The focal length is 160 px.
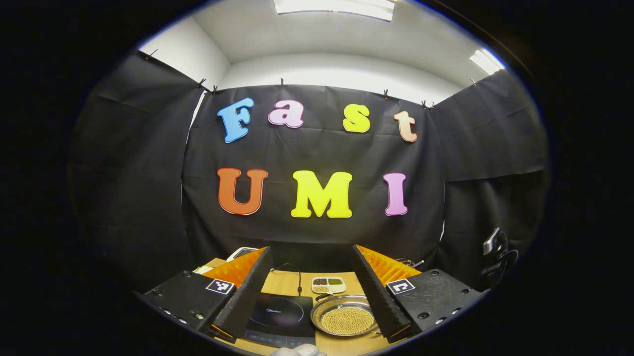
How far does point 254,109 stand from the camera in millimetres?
880

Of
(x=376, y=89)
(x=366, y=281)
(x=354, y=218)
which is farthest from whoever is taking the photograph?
(x=376, y=89)

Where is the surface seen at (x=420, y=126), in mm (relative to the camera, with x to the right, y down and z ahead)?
(767, -440, 907)

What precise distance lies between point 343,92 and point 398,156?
618 mm

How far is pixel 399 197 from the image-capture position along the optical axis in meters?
0.850

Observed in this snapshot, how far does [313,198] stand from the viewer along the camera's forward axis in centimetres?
84.8

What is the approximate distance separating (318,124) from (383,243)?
916mm

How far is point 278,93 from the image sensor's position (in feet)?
2.962

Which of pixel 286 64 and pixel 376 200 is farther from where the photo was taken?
pixel 286 64

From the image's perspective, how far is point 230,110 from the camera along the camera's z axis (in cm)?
86.0

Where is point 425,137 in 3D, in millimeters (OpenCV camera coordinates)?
(779, -339, 884)

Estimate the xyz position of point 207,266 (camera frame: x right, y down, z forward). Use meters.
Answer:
(-0.548, 0.503, 0.548)

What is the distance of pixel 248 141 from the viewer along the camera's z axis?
853mm

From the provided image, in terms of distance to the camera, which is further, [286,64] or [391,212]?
[286,64]

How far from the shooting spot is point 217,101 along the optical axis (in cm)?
85.1

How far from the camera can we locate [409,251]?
0.783 metres

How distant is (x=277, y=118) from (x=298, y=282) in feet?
3.383

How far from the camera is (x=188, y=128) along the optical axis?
73.9 cm

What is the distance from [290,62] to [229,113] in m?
0.818

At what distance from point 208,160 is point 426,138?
1448mm

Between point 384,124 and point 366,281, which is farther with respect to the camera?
point 384,124

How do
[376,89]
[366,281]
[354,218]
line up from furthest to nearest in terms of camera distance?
[376,89] > [354,218] > [366,281]

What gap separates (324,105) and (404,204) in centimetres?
87.4
